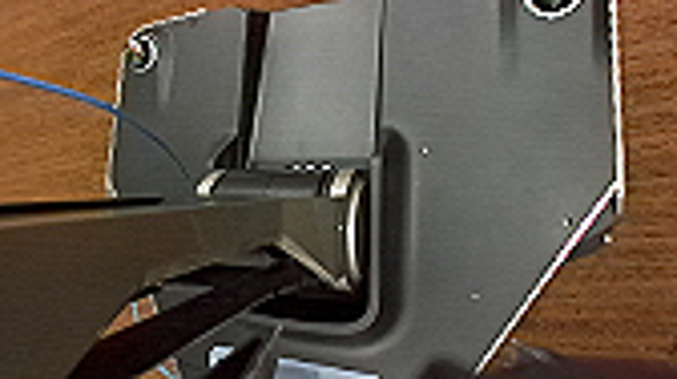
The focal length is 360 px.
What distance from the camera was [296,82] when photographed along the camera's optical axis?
1.615ft

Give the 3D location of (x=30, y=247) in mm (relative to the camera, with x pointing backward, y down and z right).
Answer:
(-107, 17, -91)

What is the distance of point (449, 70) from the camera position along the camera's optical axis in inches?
15.57

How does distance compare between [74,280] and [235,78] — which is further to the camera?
[235,78]

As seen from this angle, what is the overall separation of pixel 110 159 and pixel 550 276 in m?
0.60

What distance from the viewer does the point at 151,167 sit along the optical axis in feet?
1.73

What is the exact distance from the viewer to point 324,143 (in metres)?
0.47

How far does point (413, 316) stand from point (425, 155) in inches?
6.70

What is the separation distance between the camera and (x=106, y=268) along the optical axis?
137 millimetres

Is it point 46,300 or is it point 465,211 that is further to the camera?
point 465,211

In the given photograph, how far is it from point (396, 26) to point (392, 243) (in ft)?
0.82

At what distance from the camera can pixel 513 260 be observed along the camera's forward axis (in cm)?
36.1

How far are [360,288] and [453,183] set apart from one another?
5.82 inches

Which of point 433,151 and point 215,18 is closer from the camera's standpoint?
point 433,151

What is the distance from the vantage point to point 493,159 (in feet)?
1.22

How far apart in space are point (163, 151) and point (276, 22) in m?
0.24

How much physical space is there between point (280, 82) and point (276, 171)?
0.19 m

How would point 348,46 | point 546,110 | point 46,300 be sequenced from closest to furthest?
point 46,300
point 546,110
point 348,46

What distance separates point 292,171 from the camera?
355 millimetres

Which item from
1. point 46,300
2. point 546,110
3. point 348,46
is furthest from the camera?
point 348,46

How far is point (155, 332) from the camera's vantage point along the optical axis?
18.1 centimetres

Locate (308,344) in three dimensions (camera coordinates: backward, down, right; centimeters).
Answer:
(-40.9, 17.5, -3.3)

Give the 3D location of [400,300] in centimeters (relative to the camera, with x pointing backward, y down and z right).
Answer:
(-38.3, 11.7, 6.6)
